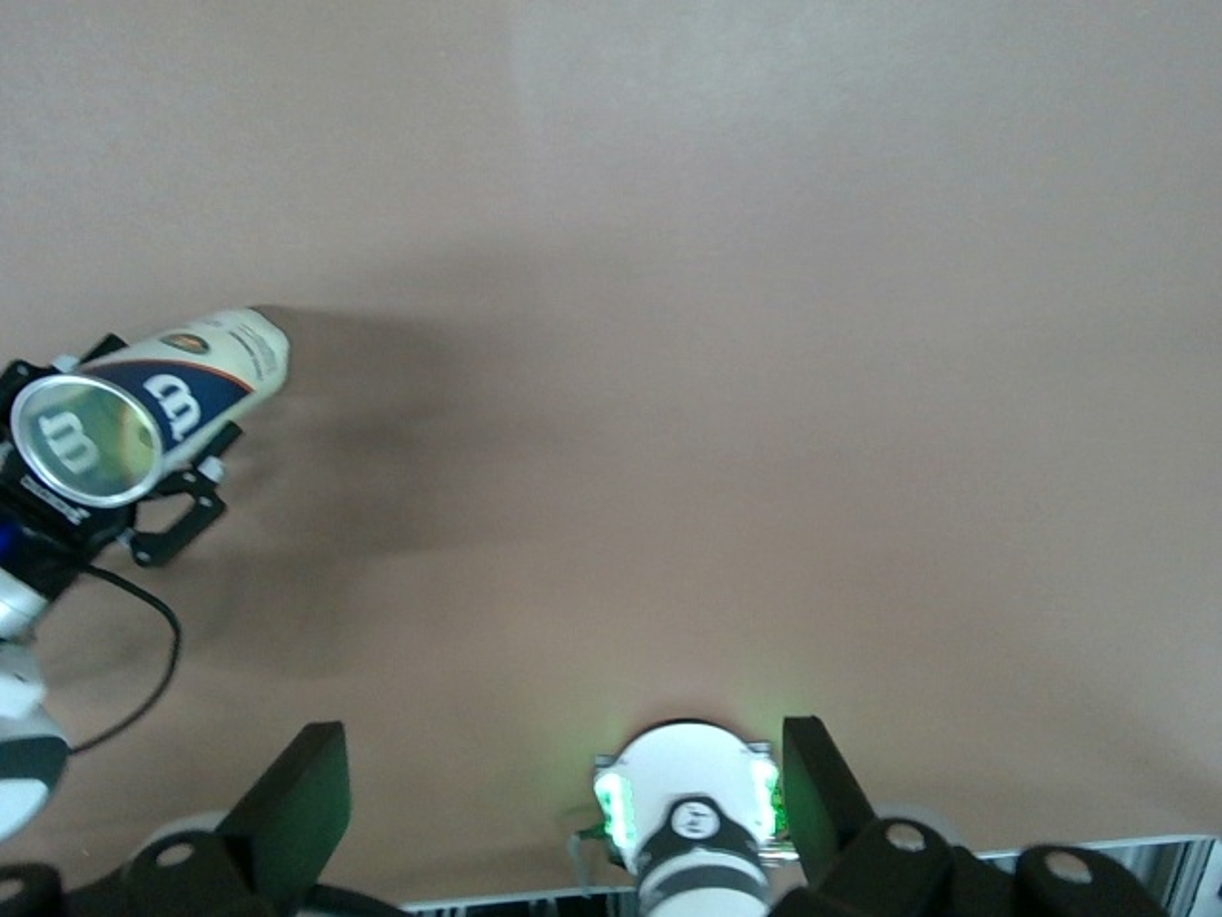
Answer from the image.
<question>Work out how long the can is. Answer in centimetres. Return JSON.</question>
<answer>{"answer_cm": 19.0}</answer>
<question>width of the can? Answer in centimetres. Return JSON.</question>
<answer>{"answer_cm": 7.6}</answer>
